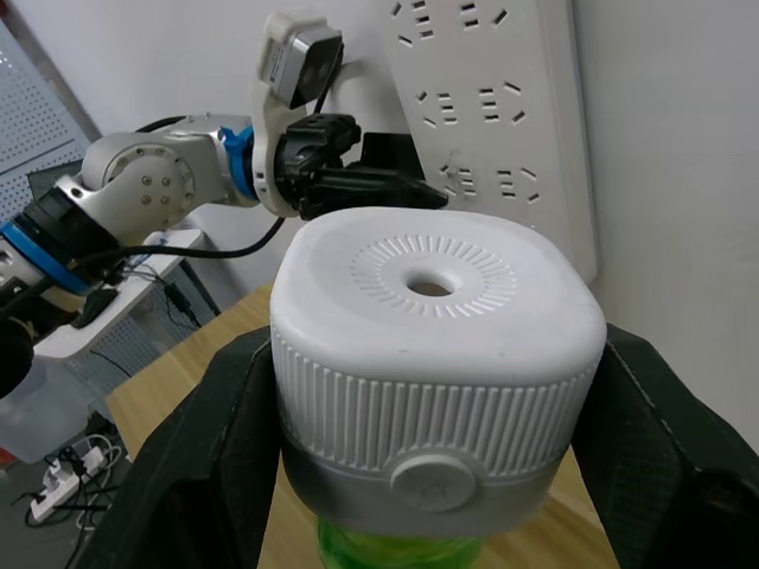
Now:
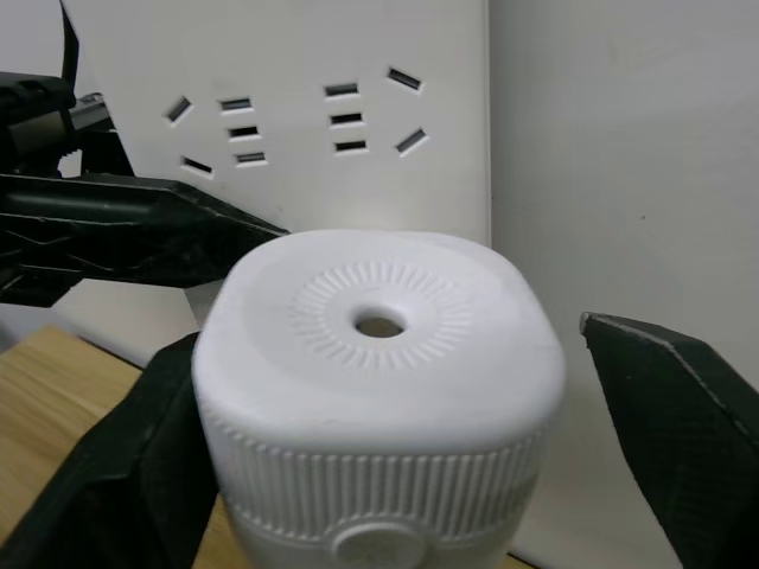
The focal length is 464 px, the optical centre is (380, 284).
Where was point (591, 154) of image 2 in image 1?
[654, 115]
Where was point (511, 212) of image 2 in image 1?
[605, 158]
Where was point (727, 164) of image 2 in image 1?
[746, 114]
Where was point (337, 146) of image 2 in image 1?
[486, 117]
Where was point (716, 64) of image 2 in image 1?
[726, 50]
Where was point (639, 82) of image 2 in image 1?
[680, 65]
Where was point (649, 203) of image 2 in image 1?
[699, 145]
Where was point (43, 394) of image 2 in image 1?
hidden
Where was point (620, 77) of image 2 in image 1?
[667, 64]
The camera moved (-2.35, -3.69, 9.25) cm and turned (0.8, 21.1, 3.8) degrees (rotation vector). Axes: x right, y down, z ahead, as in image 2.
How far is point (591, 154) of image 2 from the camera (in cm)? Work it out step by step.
Same point in image 1: (654, 115)
Lens distortion: small
With the camera's turn undone = (654, 115) rotated by (-0.8, -21.1, -3.8) degrees = (447, 132)
Parallax in x = 447 - 591 = -144 px
Pixels from centre = 447 - 380 = 67 px
Depth = (focal length × move right - pixels from centre × move ahead) / parallax = (464 × (-2.35) - 67 × 9.25) / (-144) = (-1090.4 - 619.75) / (-144) = -1710.15 / (-144) = 11.9 cm
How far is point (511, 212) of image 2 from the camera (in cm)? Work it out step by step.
Same point in image 1: (605, 158)
Lens distortion: small
With the camera's turn undone = (605, 158) rotated by (-0.8, -21.1, -3.8) degrees = (411, 169)
Parallax in x = 411 - 511 = -100 px
Pixels from centre = 411 - 380 = 31 px
Depth = (focal length × move right - pixels from centre × move ahead) / parallax = (464 × (-2.35) - 31 × 9.25) / (-100) = (-1090.4 - 286.75) / (-100) = -1377.15 / (-100) = 13.8 cm
